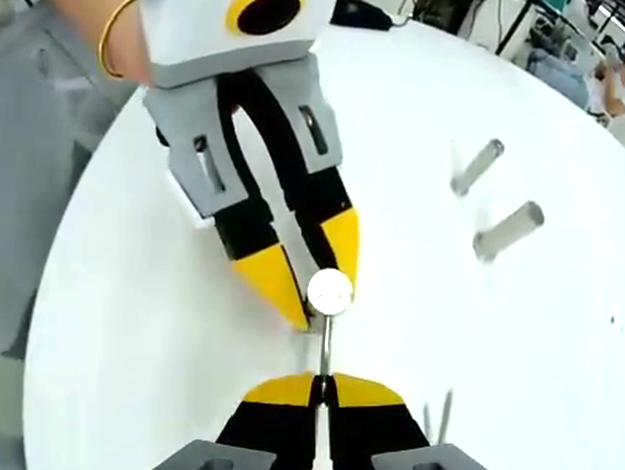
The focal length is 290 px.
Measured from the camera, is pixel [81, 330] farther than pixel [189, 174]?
yes
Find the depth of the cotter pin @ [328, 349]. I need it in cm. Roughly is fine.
It's roughly 12 cm from the lens.
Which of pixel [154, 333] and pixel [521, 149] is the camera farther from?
That's pixel [521, 149].
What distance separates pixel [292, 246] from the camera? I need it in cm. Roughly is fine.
That's 20 cm.
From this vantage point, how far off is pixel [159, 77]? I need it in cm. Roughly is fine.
Its depth is about 9 cm.
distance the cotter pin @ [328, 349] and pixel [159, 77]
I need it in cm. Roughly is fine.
Looks like 14 cm.
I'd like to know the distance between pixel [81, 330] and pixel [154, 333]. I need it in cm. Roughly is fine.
About 6 cm.
